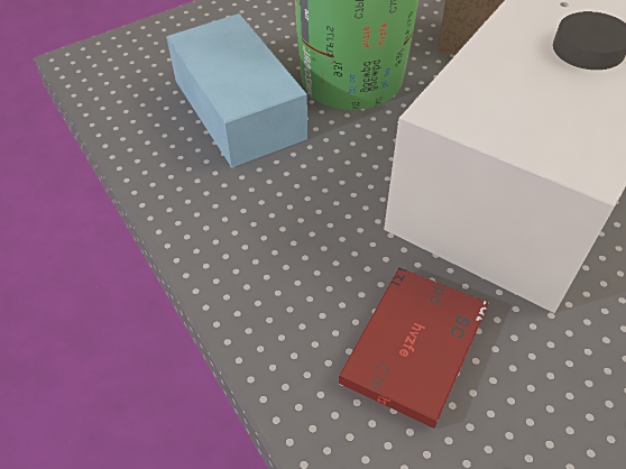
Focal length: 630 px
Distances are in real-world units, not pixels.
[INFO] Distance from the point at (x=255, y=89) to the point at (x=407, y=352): 17.4cm
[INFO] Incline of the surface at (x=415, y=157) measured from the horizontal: 90°
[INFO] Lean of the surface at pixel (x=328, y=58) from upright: 2°
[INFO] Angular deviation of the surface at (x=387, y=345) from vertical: 90°
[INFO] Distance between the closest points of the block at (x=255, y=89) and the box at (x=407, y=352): 11.2cm
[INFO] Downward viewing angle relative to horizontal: 50°
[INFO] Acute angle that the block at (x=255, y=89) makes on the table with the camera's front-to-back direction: 28°
